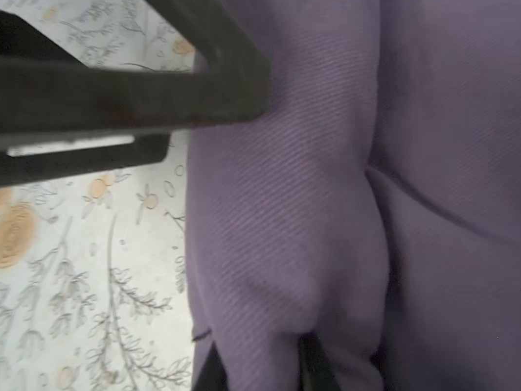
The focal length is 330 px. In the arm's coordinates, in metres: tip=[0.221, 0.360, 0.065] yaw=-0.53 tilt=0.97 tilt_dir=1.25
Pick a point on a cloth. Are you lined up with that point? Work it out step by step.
Cloth: pixel (489, 223)
Where the gripper would land if lowered vertically: (266, 343)
Error right in the image ≈ 0.079 m
Error up in the image ≈ 0.039 m
Image right, in the arm's axes = (cos(yaw), sin(yaw)) = (cos(-0.53), sin(-0.53)) = (0.863, -0.506)
Image up, in the arm's axes = (-sin(yaw), cos(yaw)) = (0.506, 0.863)
Move = error right * image right + error up * image up = 0.079 * (0.863, -0.506) + 0.039 * (0.506, 0.863) = (0.088, -0.006) m
Goal = tip + move = (0.221, 0.360) + (0.088, -0.006) = (0.309, 0.354) m
Length of the move = sqrt(0.088^2 + (-0.006)^2) = 0.088 m
Lined up (within 0.02 m)? 0.088 >= 0.02, so no
